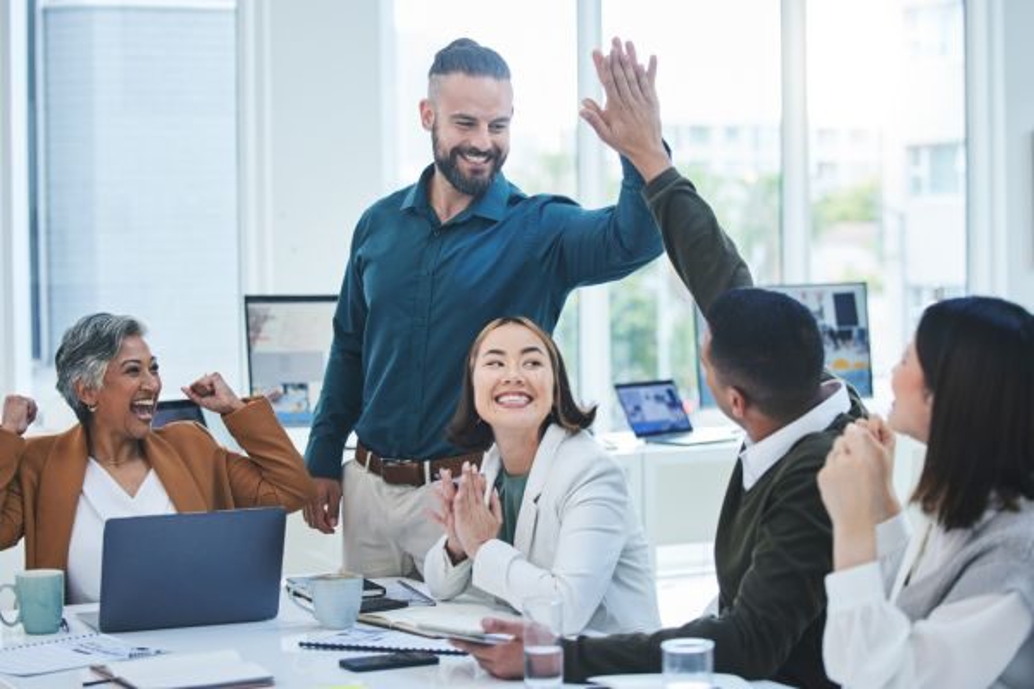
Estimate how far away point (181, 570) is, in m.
2.873
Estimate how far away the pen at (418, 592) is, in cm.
317.4
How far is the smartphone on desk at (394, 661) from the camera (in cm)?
251.4
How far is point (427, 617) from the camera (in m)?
2.852
